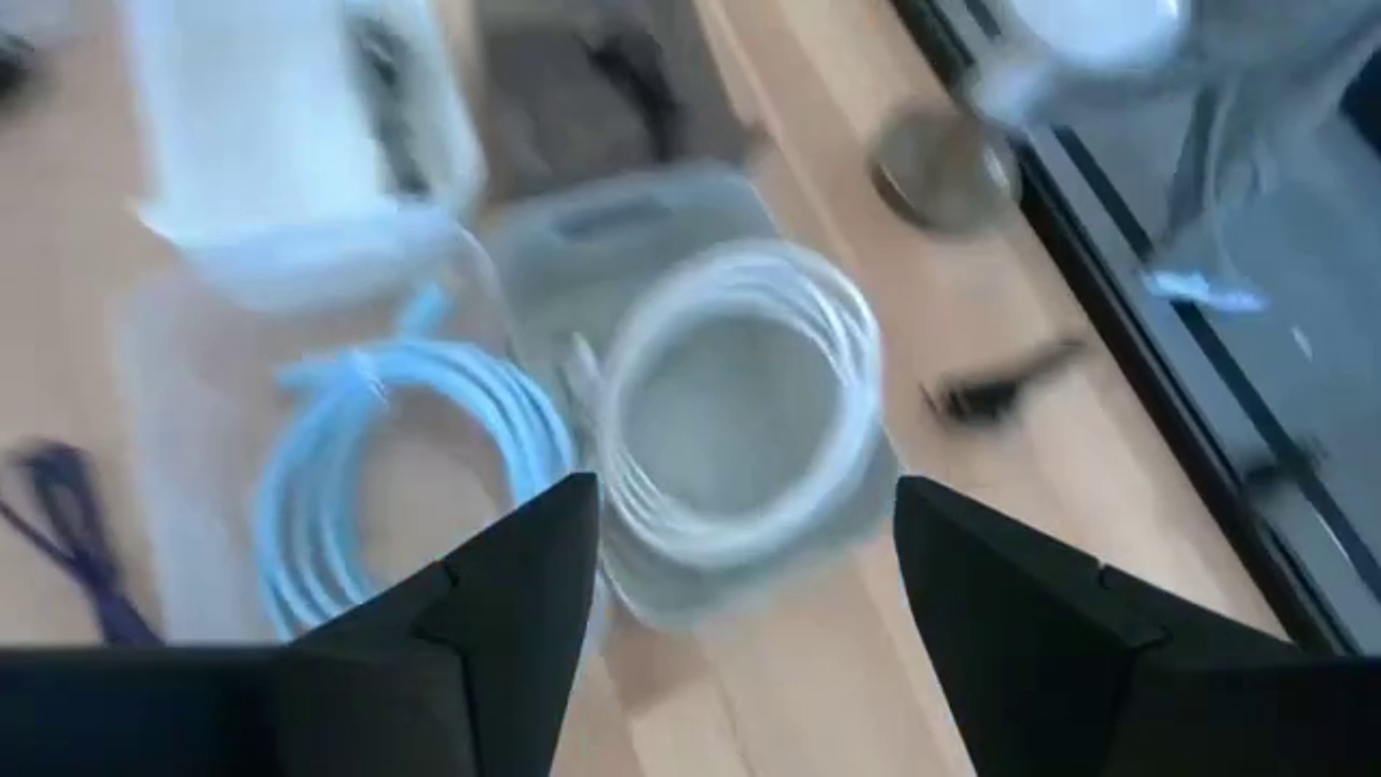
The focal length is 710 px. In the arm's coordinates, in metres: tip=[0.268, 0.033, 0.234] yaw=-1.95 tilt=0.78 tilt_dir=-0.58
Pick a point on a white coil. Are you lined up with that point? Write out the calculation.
White coil: at (734, 400)
Going straight down, the gripper lands at: (609, 626)
Error right in the image ≈ 0.063 m
Error up in the image ≈ 0.119 m
Image right, in the arm's axes = (cos(yaw), sin(yaw)) = (cos(-1.95), sin(-1.95)) = (-0.370, -0.929)
Image up, in the arm's axes = (-sin(yaw), cos(yaw)) = (0.929, -0.370)
Move = error right × image right + error up × image up = 0.063 × (-0.370, -0.929) + 0.119 × (0.929, -0.370) = (0.087, -0.103) m
New position = tip + move = (0.268, 0.033) + (0.087, -0.103) = (0.355, -0.070) m
Distance to move = √(0.087² + (-0.103)²) = 0.135 m
Lined up (within 0.02 m)? 0.135 ≥ 0.02, so no
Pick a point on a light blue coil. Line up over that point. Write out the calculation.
Light blue coil: at (411, 486)
Going straight down, the gripper lands at: (609, 626)
Error right in the image ≈ -0.099 m
Error up in the image ≈ 0.062 m
Image right, in the arm's axes = (cos(yaw), sin(yaw)) = (cos(-1.95), sin(-1.95)) = (-0.370, -0.929)
Image up, in the arm's axes = (-sin(yaw), cos(yaw)) = (0.929, -0.370)
Move = error right × image right + error up × image up = -0.099 × (-0.370, -0.929) + 0.062 × (0.929, -0.370) = (0.094, 0.069) m
New position = tip + move = (0.268, 0.033) + (0.094, 0.069) = (0.362, 0.102) m
Distance to move = √(0.094² + 0.069²) = 0.117 m
Already lined up (within 0.02 m)? 0.117 ≥ 0.02, so no
